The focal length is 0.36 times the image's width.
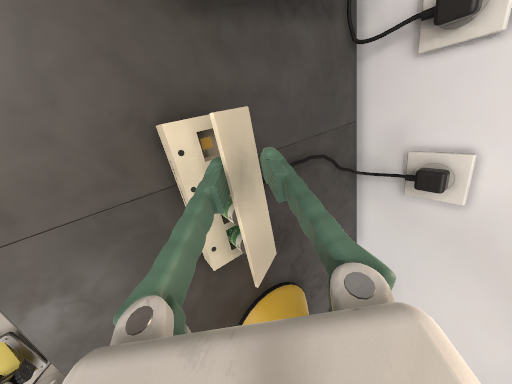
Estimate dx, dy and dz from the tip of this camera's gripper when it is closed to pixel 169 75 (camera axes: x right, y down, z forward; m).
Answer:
(-0.078, -0.097, 0.025)

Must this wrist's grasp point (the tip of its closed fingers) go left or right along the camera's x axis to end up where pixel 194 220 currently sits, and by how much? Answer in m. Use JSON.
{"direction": "left", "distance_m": 0.027}

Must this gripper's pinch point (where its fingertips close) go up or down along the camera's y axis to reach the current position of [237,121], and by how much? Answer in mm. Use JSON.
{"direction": "up", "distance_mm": 39}

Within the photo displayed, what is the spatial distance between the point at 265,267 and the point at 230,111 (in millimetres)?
161

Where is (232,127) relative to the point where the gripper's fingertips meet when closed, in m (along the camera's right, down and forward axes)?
(-0.011, -0.032, -0.015)

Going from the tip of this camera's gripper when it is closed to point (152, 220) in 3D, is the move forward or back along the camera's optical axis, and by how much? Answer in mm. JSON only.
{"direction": "forward", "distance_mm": 46}

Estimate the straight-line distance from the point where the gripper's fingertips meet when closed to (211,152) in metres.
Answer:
0.07

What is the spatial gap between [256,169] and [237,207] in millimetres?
48

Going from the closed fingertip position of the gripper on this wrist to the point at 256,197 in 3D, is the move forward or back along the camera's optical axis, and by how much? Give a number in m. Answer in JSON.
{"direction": "forward", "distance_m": 0.023}

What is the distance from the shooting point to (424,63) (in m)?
0.30

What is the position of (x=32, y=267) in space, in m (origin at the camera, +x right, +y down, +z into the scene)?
(-0.194, 0.066, 0.174)

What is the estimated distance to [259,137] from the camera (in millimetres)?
277

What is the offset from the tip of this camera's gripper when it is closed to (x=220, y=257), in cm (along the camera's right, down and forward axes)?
(-3.4, 9.8, 6.5)

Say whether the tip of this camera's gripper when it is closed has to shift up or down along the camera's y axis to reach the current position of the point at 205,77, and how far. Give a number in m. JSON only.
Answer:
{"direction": "up", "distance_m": 0.106}

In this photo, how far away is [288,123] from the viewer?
0.30 metres

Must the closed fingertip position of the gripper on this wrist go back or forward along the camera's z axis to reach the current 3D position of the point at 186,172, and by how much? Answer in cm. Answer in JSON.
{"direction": "forward", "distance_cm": 2.1}

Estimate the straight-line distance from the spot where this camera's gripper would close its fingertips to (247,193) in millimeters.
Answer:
22

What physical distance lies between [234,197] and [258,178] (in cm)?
4.5

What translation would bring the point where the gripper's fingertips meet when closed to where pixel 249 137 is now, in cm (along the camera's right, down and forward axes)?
(0.2, -3.1, 0.9)

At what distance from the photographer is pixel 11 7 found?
139 mm
